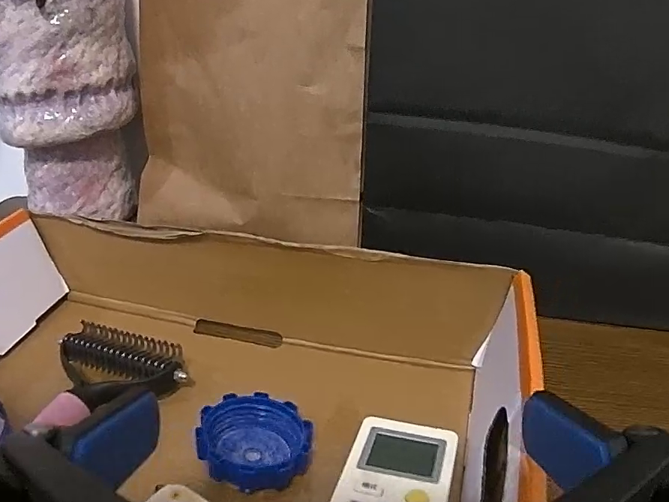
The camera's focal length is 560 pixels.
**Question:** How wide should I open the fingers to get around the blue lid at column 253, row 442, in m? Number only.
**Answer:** 0.054

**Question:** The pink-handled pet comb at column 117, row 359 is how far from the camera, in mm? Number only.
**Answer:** 290

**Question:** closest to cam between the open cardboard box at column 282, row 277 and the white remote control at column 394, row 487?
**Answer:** white remote control

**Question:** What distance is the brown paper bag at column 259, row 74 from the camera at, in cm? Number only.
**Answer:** 39.0

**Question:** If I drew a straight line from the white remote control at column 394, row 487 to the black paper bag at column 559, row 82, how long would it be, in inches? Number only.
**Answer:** 9.7

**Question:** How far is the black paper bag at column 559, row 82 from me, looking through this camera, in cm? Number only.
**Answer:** 30.7

